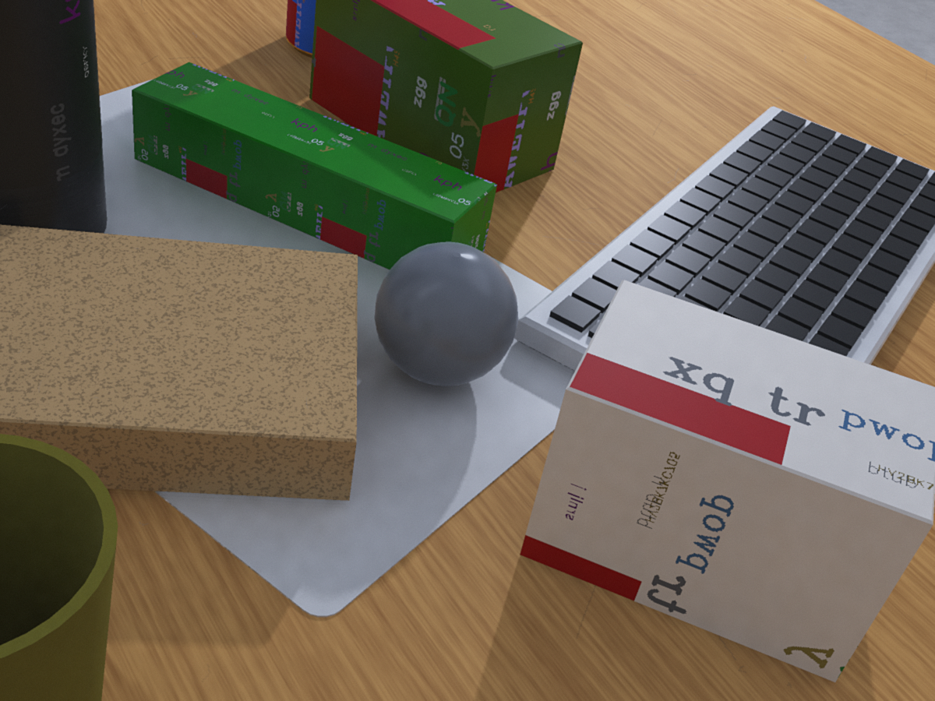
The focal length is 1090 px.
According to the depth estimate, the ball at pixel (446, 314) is 404 mm from the camera.
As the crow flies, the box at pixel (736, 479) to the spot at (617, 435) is 38 mm.
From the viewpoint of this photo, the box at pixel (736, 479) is 326 mm away.
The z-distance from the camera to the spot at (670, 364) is 348 mm.
